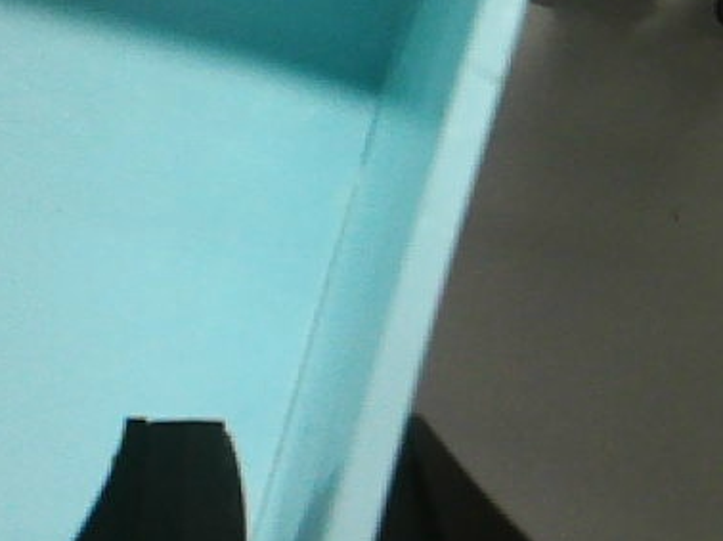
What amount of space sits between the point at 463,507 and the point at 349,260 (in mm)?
97

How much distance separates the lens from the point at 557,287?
1311 mm

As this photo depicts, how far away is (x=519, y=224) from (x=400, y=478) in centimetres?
125.9

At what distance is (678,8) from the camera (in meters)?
1.420

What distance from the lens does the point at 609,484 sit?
4.143 feet

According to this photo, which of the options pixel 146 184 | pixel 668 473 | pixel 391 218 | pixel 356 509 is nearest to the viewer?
pixel 356 509

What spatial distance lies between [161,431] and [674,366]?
1277 millimetres

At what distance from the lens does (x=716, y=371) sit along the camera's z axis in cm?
130.7

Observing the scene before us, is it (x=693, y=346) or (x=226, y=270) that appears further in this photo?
(x=693, y=346)

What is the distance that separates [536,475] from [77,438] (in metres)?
1.127

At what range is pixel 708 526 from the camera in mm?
1273

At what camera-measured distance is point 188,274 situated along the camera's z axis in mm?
194

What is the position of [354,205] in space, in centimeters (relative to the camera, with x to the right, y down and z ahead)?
(-0.1, -1.4, 19.8)

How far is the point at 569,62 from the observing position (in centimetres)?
139.6

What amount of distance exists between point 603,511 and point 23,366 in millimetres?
1168

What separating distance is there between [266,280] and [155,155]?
0.035 m

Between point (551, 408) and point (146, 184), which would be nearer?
point (146, 184)

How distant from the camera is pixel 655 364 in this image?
1.298 meters

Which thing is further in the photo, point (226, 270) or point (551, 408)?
point (551, 408)

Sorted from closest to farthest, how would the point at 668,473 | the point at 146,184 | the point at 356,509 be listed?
the point at 356,509
the point at 146,184
the point at 668,473

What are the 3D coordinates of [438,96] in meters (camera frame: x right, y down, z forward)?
(0.010, -0.024, 0.129)

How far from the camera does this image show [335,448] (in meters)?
0.111

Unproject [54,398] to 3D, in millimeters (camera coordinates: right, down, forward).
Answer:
(-63, 27, 192)
